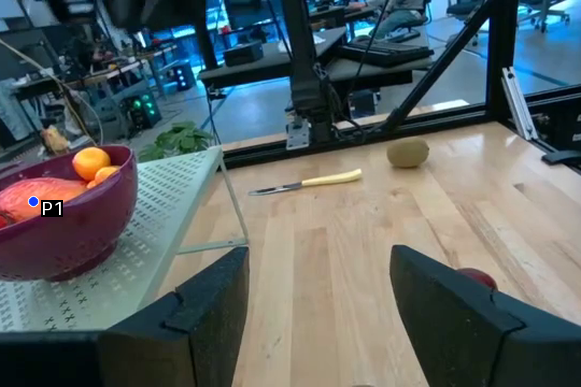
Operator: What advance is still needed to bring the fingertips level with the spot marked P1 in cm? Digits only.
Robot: 14.6
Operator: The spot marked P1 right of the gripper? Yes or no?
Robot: No
